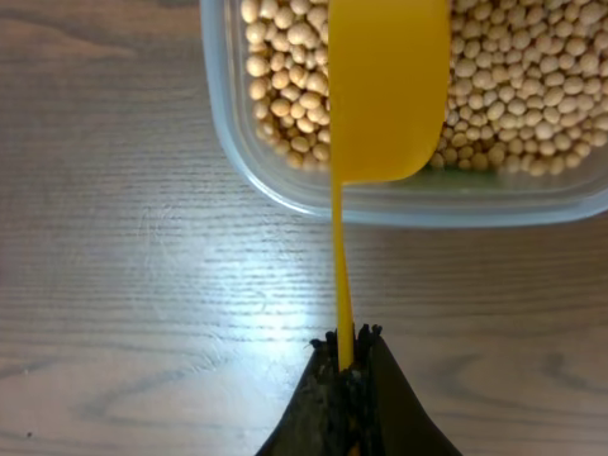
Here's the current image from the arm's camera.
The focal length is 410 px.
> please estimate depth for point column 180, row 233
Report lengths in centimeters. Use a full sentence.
Judging by eye, point column 180, row 233 is 23.4 cm from the camera.
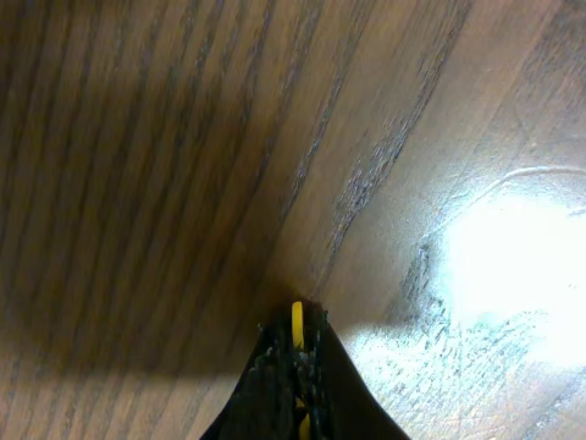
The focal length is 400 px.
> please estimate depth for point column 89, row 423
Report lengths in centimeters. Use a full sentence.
Judging by eye, point column 89, row 423 is 10.6 cm from the camera.
